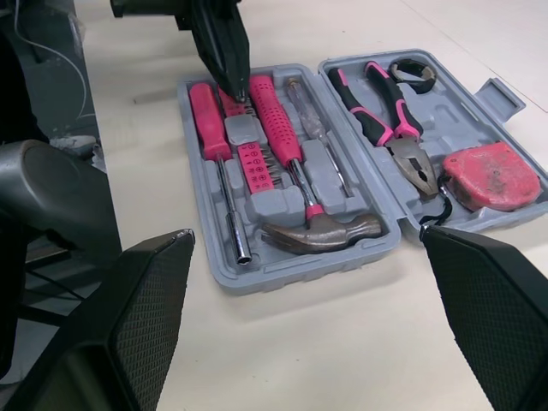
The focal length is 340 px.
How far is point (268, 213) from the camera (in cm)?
21.8
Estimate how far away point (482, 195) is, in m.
0.228
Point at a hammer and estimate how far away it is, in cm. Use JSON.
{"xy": [324, 235], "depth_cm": 21.1}
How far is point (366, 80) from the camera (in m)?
0.320
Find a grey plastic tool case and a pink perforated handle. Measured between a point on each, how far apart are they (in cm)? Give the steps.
Grey plastic tool case: pixel (459, 120), depth ≈ 28.9 cm
Pink perforated handle: pixel (276, 124), depth ≈ 26.5 cm
Gap in the image plane ≈ 15.8 cm
Depth gap = 28.9 − 26.5 = 2.4 cm
Straight-line distance = √(gap in the image plane² + depth gap²) = √(15.8² + 2.4²) = 16.0 cm
